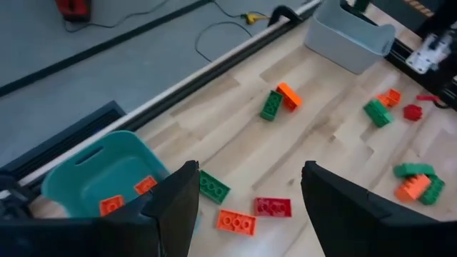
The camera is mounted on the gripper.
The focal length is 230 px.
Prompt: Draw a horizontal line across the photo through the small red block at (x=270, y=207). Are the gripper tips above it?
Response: Yes

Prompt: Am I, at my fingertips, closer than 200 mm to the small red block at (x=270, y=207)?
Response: No

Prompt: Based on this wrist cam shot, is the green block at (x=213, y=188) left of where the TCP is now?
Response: Yes

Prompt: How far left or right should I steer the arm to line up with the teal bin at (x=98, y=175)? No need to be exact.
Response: 240 mm left

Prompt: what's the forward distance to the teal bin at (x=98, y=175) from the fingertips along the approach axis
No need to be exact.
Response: 251 mm

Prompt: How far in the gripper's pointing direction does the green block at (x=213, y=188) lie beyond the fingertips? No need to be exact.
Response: 247 mm

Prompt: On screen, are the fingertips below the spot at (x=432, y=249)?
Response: No

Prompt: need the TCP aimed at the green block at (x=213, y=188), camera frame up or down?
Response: Down

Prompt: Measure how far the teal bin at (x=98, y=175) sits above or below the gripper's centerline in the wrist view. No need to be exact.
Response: 153 mm down

